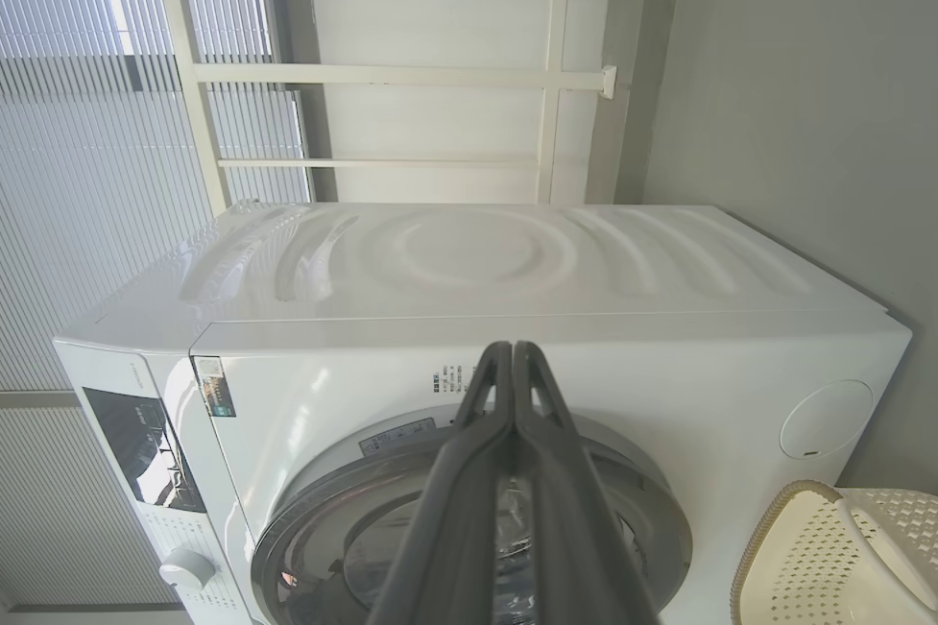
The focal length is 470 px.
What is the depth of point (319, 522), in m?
0.421
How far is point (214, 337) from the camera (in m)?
0.387
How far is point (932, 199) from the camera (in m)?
0.431
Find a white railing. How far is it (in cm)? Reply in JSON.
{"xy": [315, 74], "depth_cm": 100.4}
